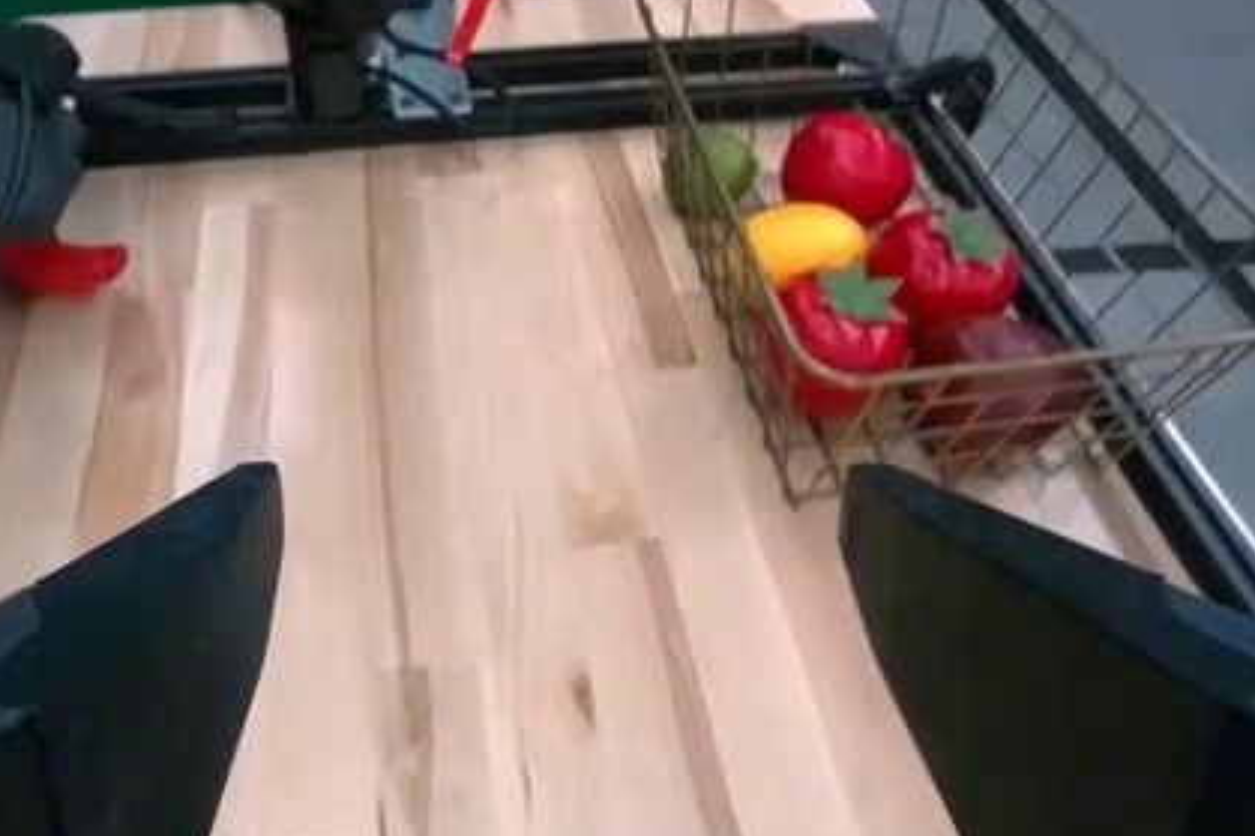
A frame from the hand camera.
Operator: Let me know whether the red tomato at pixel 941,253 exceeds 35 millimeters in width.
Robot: Yes.
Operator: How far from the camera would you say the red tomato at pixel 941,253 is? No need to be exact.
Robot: Approximately 47 centimeters.
